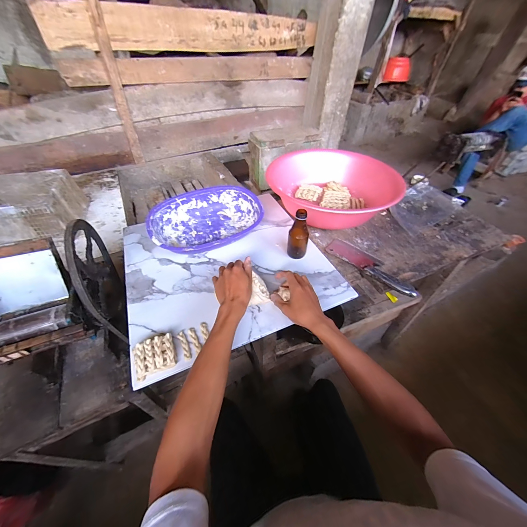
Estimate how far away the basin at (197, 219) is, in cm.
66.0
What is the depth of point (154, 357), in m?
0.424
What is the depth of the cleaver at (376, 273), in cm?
62.1
